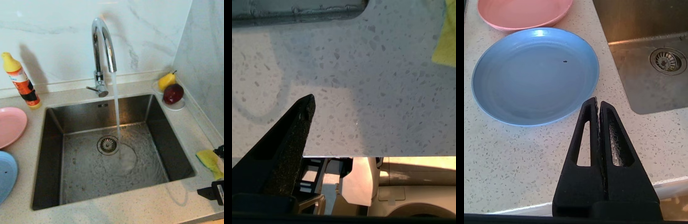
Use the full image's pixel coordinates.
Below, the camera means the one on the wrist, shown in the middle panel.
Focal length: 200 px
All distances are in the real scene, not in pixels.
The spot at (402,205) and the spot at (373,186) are 21.2 centimetres apart.
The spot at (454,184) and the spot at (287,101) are 132.1 centimetres apart.
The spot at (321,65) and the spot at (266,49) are 3.8 centimetres apart.
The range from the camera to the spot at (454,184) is 115.6 centimetres.
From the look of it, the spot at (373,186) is 108.4 centimetres from the camera.
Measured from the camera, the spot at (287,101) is 15.5 centimetres away.
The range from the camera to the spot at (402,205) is 109.7 centimetres.
